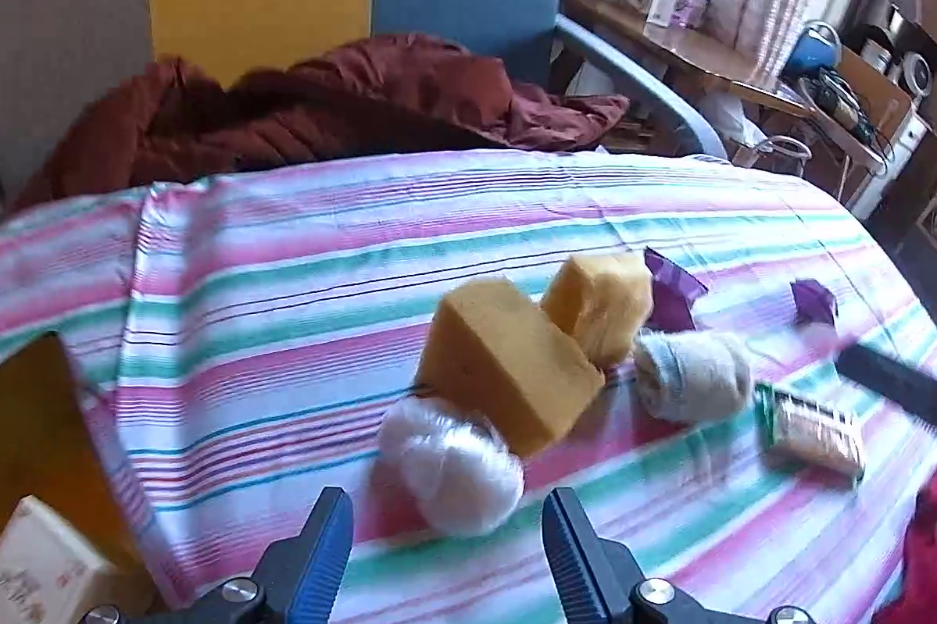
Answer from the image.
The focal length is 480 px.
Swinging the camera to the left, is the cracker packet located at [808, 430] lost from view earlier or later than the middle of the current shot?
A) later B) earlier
B
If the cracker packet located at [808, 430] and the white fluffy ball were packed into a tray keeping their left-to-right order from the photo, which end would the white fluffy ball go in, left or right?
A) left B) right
A
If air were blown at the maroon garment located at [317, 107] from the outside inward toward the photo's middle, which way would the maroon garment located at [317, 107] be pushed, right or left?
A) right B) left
A
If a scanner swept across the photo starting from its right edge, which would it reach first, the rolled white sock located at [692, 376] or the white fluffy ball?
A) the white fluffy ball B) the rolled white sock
B
